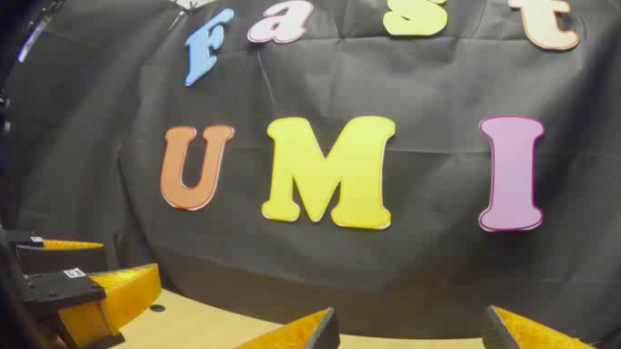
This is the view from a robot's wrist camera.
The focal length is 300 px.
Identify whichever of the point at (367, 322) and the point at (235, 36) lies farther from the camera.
The point at (235, 36) is more distant.
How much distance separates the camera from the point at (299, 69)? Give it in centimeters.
86.1 centimetres, roughly.
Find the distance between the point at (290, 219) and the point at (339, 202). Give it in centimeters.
It comes to 14.7 centimetres.
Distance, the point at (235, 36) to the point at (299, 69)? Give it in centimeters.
That's roughly 38.7 centimetres.
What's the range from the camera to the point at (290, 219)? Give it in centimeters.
The camera is 79.1 centimetres from the point at (290, 219).
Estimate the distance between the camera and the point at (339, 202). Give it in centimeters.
Maybe 75.3 centimetres.
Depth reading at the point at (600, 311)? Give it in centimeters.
It's about 38.2 centimetres away.
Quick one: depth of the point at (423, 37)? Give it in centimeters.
The point at (423, 37) sits about 74.4 centimetres away.
